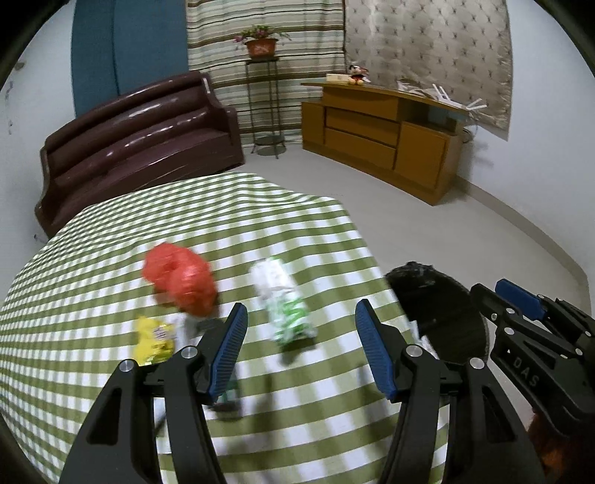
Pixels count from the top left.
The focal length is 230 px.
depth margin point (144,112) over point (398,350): 135 cm
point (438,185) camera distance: 122 cm
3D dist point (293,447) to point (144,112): 237 cm
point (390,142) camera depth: 132 cm
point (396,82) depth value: 140 cm
